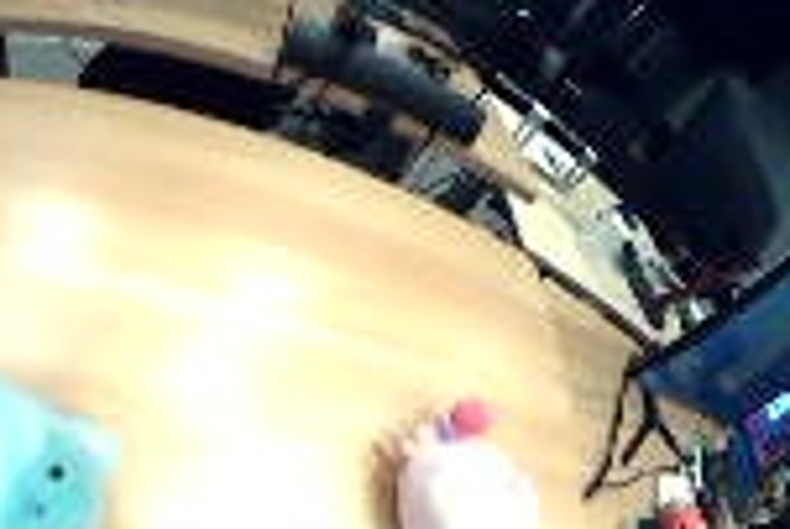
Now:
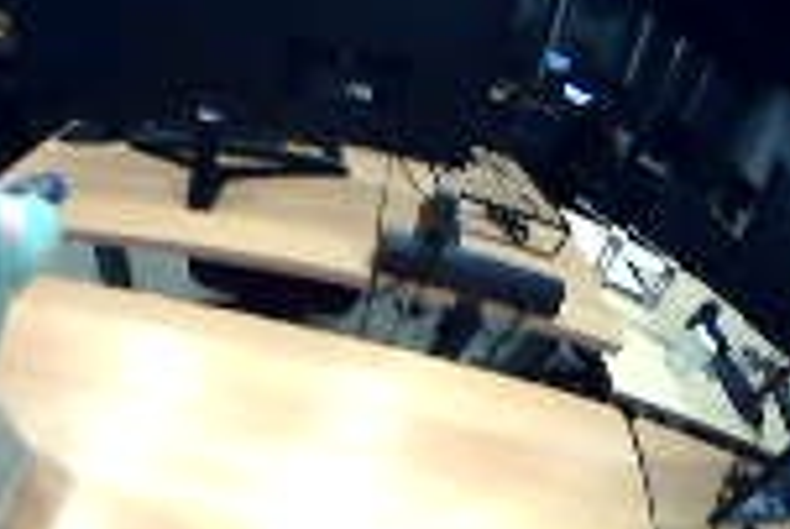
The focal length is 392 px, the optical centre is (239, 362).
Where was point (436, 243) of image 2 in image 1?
[350, 38]
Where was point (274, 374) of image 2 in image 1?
[158, 153]
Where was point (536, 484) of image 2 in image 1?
[447, 297]
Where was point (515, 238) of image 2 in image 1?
[433, 77]
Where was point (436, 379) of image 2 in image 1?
[341, 182]
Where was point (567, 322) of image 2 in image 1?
[483, 157]
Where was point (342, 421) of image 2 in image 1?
[234, 203]
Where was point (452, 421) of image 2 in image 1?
[357, 221]
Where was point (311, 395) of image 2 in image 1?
[199, 176]
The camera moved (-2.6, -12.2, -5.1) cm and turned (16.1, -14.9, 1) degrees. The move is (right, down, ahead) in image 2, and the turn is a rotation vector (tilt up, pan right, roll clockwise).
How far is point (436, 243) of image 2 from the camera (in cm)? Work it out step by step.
In image 1: (350, 38)
Lens distortion: too large to triangulate
Estimated depth ≈ 48.1 cm
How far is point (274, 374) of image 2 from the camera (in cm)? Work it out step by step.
In image 1: (158, 153)
Lens distortion: too large to triangulate
Estimated depth ≈ 49.6 cm
